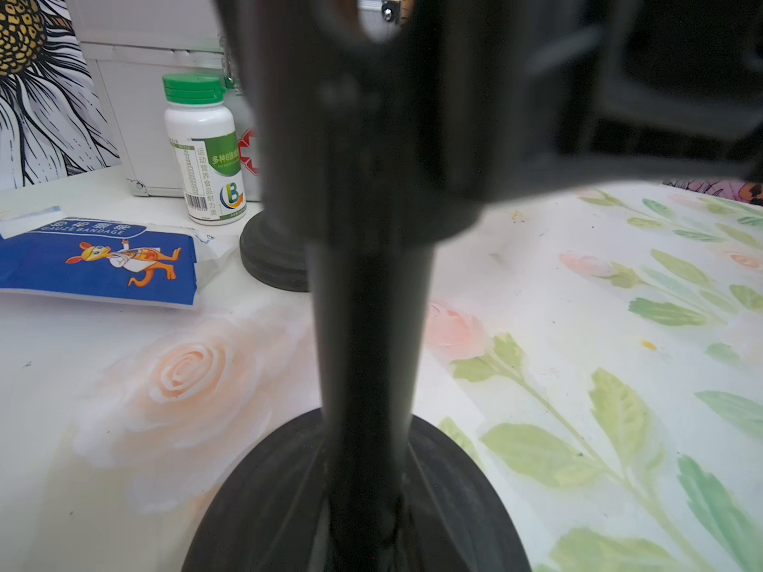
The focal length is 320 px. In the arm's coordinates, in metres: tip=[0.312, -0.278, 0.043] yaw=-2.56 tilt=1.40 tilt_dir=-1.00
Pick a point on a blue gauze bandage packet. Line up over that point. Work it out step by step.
Blue gauze bandage packet: pixel (92, 259)
Spot straight below the gripper: (357, 523)
Gap right in the picture ≈ -0.158 m
Gap up in the picture ≈ 0.109 m
Picture right, in the arm's axes = (cos(yaw), sin(yaw)) = (cos(-2.56), sin(-2.56)) = (-0.836, -0.549)
Picture up, in the arm's axes = (-sin(yaw), cos(yaw)) = (0.549, -0.836)
Move = gap right × picture right + gap up × picture up = -0.158 × (-0.836, -0.549) + 0.109 × (0.549, -0.836) = (0.192, -0.004) m
Goal = tip + move = (0.312, -0.278) + (0.192, -0.004) = (0.504, -0.282) m
Length of the move = √(0.192² + (-0.004)²) = 0.192 m
Lined up before the move (within 0.02 m)? 0.192 ≥ 0.02, so no
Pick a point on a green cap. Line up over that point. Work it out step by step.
Green cap: pixel (188, 88)
Spot straight below the gripper: (357, 523)
Gap right in the picture ≈ -0.139 m
Gap up in the picture ≈ 0.225 m
Picture right, in the arm's axes = (cos(yaw), sin(yaw)) = (cos(-2.56), sin(-2.56)) = (-0.836, -0.549)
Picture up, in the arm's axes = (-sin(yaw), cos(yaw)) = (0.549, -0.836)
Move = gap right × picture right + gap up × picture up = -0.139 × (-0.836, -0.549) + 0.225 × (0.549, -0.836) = (0.240, -0.112) m
Goal = tip + move = (0.312, -0.278) + (0.240, -0.112) = (0.552, -0.390) m
Length of the move = √(0.240² + (-0.112)²) = 0.265 m
Lined up before the move (within 0.02 m)? 0.265 ≥ 0.02, so no
